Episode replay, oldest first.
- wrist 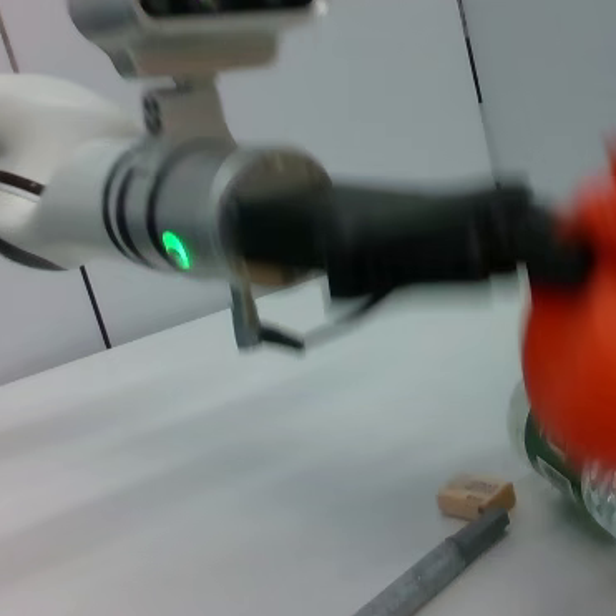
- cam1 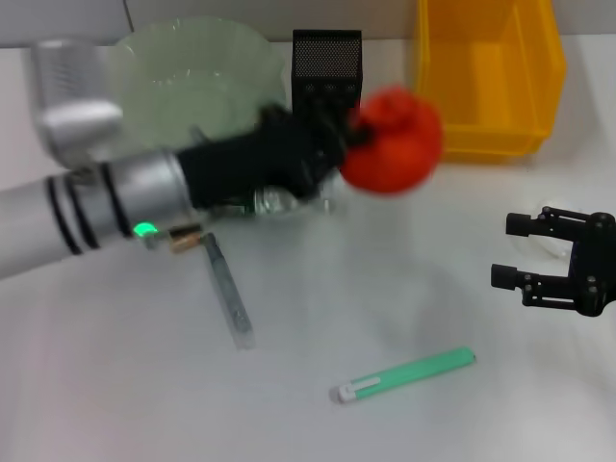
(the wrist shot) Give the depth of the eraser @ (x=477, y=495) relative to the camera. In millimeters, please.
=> 474 mm.
